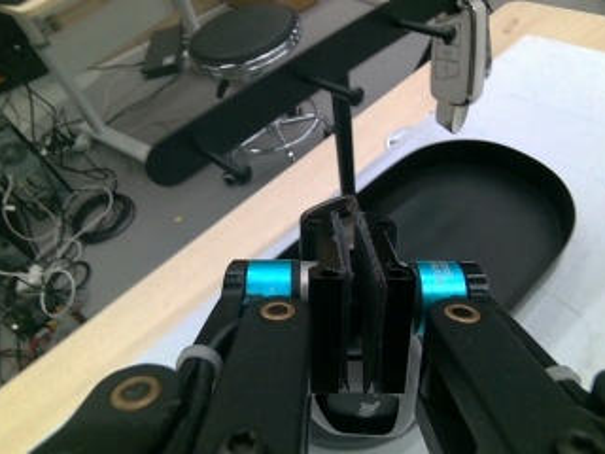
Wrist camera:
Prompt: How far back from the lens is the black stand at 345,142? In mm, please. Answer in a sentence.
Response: Along the camera's viewing axis, the black stand at 345,142 is 277 mm out.

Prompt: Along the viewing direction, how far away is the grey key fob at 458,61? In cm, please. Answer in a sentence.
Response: In camera coordinates, the grey key fob at 458,61 has a depth of 27.1 cm.

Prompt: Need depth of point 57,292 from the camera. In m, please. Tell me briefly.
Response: Point 57,292 is at a depth of 1.229 m.

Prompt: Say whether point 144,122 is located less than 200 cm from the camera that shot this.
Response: yep

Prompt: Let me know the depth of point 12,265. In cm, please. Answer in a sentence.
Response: The estimated depth of point 12,265 from the camera is 131.4 cm.

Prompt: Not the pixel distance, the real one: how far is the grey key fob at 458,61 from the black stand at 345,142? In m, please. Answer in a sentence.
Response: The 3D distance between the grey key fob at 458,61 and the black stand at 345,142 comes to 0.092 m.

